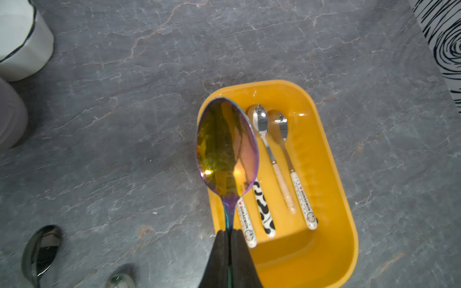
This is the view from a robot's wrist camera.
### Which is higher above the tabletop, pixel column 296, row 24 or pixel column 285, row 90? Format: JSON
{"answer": "pixel column 285, row 90"}

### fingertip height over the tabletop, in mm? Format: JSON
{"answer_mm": 154}

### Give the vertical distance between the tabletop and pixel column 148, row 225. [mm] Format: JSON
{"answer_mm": 0}

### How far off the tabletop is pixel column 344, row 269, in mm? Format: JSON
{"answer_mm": 60}

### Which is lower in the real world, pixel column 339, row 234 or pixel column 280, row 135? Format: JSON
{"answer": "pixel column 280, row 135"}

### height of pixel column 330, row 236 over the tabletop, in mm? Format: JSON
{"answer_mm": 31}

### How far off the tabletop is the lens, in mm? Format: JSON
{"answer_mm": 258}

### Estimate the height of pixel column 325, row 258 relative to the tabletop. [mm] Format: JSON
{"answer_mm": 35}

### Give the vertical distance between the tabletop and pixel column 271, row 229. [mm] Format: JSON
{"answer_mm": 19}

